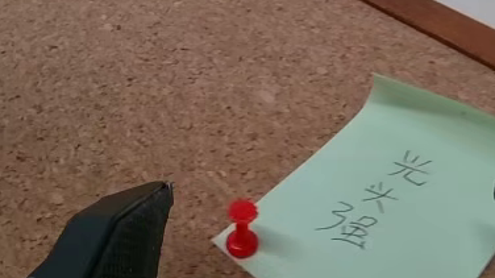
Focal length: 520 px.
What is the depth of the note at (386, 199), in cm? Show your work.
Physical span: about 5.0 cm
Edges: (318, 150), (482, 269)
Apparent span = sqrt((482 - 318)^2 + (269 - 150)^2) = 203 px
Depth = focal length * physical span / apparent span = 520 * 5.0 / 203 = 12.8 cm
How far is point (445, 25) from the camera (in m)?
0.179
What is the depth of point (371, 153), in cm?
13.7
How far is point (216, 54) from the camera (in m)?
0.168
